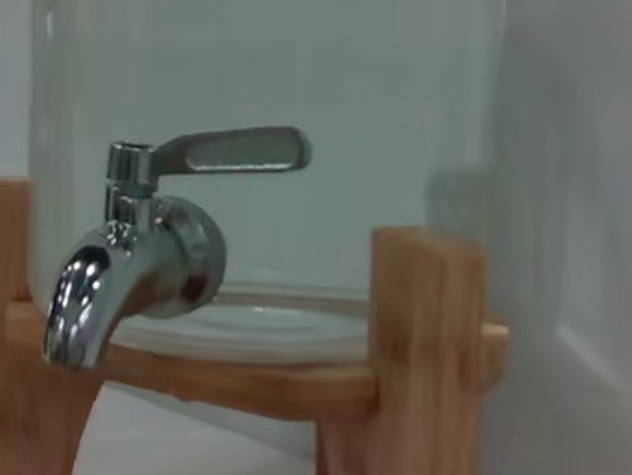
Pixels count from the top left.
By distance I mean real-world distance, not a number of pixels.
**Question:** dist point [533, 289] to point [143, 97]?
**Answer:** Around 8.4 in.

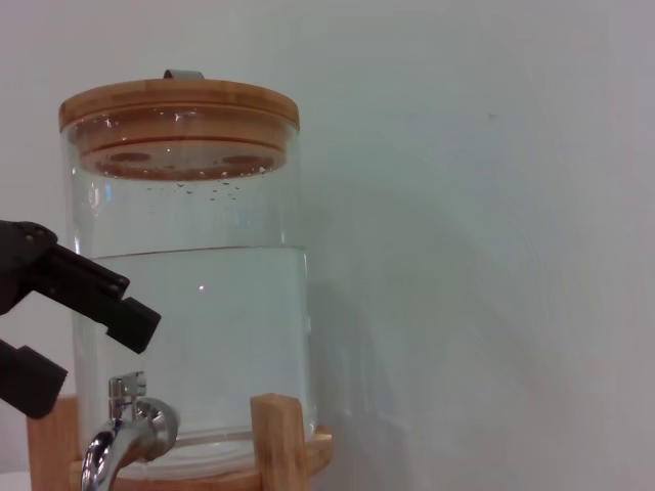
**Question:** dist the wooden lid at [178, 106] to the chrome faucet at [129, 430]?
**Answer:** Around 6.9 in.

